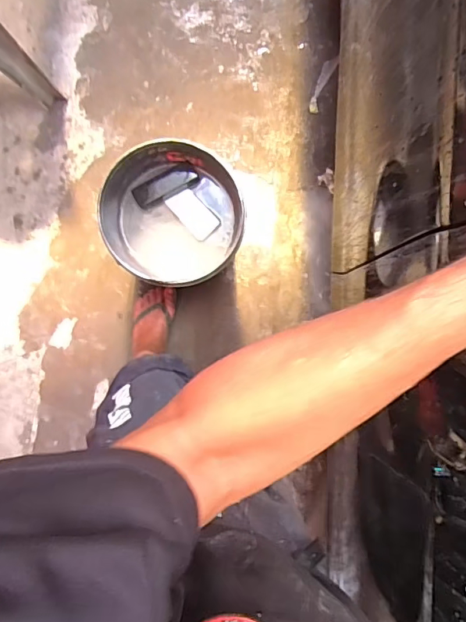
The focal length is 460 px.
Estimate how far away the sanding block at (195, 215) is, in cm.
107.9
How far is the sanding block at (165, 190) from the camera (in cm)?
107.1
